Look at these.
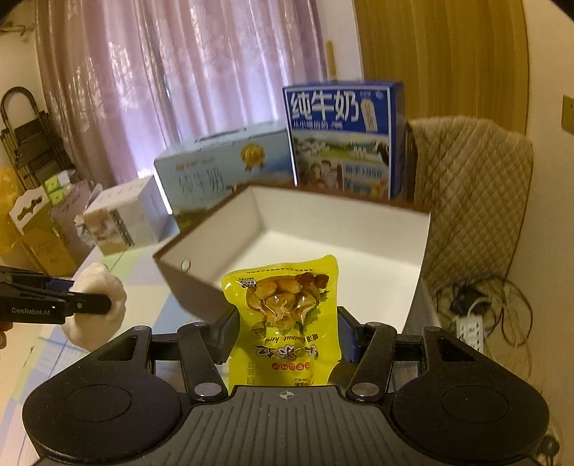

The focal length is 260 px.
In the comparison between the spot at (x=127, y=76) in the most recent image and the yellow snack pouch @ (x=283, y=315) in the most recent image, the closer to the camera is the yellow snack pouch @ (x=283, y=315) in the most recent image.
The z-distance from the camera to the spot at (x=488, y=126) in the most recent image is 18.4 in.
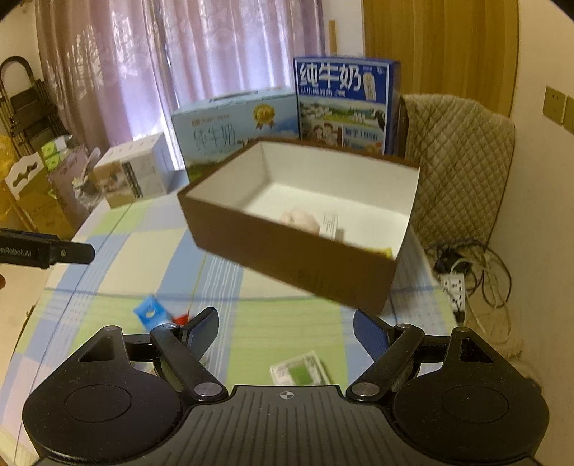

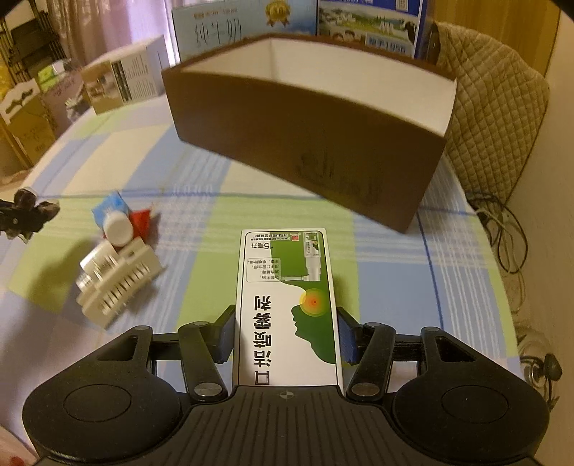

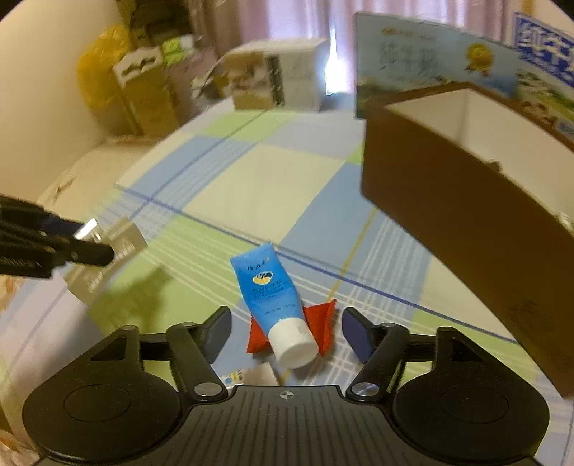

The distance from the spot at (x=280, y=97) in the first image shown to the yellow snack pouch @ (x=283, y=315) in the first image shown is 53.2 in.
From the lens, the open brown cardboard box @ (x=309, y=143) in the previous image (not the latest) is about 9.4 in away.
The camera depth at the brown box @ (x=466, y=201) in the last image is 6.9 in.
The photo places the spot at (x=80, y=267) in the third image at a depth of 9.4 in.
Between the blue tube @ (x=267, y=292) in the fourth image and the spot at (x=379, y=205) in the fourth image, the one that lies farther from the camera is the spot at (x=379, y=205) in the fourth image.
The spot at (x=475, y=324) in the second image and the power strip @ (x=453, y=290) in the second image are 5.9 in apart.
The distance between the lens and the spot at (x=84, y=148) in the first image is 53.7 in.
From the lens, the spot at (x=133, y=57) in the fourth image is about 38.1 in away.
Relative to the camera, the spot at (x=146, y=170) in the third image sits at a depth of 12.9 in.
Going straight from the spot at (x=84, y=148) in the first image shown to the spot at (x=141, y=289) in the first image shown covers 62.9 in.
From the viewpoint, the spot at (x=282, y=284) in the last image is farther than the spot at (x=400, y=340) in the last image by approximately 5.3 in.
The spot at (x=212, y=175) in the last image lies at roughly 14.4 in from the camera.
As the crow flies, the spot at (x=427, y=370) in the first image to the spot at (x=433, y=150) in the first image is 23.3 in.
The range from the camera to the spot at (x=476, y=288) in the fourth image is 8.0 in.
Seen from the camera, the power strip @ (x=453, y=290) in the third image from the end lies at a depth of 24.6 in.
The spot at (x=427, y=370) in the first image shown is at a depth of 2.4 in.
